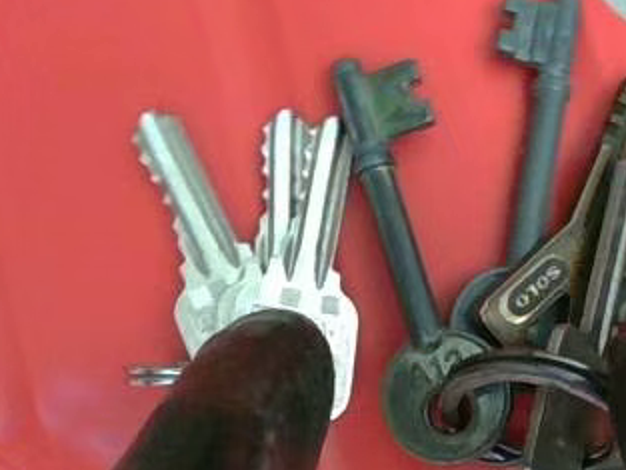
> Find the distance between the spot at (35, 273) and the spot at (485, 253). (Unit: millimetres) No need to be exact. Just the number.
73
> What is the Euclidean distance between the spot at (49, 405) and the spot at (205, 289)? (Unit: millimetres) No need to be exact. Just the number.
30
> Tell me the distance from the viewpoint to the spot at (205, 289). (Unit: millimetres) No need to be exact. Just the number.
131
